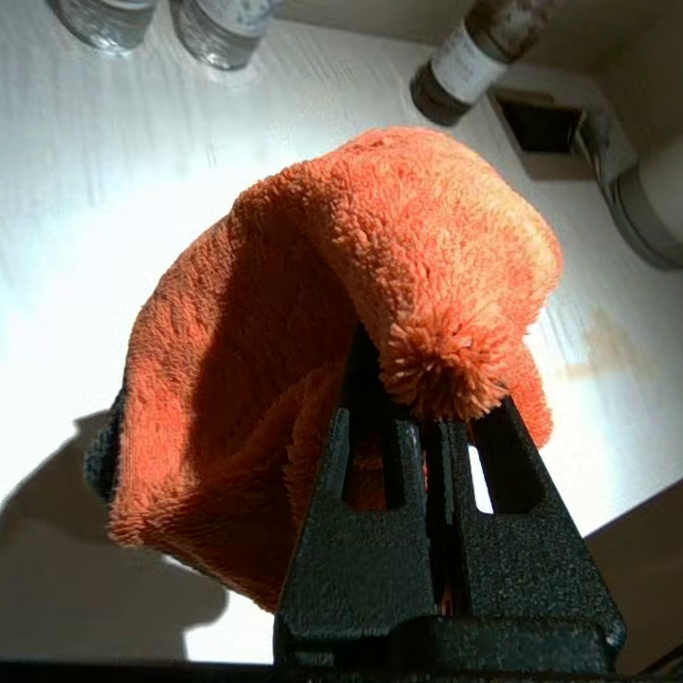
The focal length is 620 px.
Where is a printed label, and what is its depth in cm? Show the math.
Location: (468, 69)
Endpoints: (442, 46), (487, 88)
Size in the image = sqrt((487 - 442)**2 + (88 - 46)**2) = 62 px
Real size ~ 5.7 cm
Depth = focal length * real size / size in the image = 620 * 5.7 / 62 = 57.0 cm
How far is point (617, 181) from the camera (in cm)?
73.9
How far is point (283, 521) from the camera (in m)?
0.126
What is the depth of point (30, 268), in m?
0.364
